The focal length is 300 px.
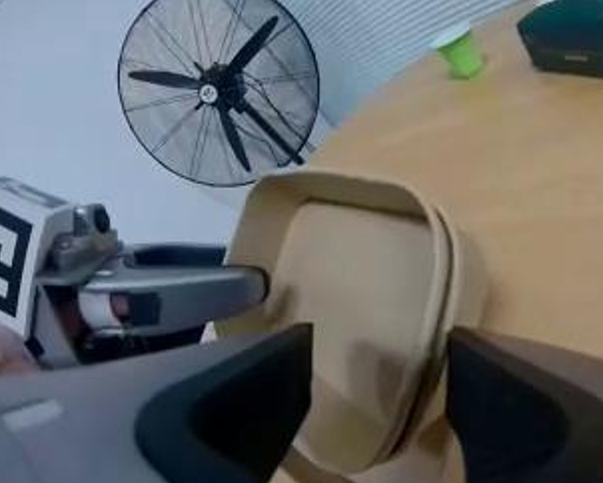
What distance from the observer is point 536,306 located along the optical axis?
16.0cm

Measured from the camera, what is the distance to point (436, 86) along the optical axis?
0.455 metres

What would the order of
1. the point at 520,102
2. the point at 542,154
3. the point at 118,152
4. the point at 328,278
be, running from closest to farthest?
the point at 328,278 < the point at 542,154 < the point at 520,102 < the point at 118,152

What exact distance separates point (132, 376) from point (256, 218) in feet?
0.442

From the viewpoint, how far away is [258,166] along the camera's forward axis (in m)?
1.232

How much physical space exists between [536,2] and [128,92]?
1.318 meters

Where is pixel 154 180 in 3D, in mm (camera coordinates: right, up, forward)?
(-670, 252, 1342)

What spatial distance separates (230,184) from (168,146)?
0.937ft

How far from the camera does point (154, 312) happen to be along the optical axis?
16.3cm

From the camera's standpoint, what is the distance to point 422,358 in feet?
0.313

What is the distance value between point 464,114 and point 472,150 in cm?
9.1

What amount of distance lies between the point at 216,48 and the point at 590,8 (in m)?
1.091

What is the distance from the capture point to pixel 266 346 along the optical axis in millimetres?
85

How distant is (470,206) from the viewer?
0.825 feet

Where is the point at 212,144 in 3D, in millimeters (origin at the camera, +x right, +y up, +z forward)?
(-356, 363, 1152)

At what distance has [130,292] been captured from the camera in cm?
15.8

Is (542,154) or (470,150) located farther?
(470,150)

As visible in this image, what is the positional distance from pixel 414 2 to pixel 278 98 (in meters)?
0.613

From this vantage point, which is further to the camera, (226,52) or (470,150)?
(226,52)

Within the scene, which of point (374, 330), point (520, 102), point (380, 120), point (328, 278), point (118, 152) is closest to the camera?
point (374, 330)

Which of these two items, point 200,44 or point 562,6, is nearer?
point 562,6

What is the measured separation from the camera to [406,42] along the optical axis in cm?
81.1

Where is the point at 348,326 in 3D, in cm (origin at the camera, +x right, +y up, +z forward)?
(2.2, -4.3, 15.0)
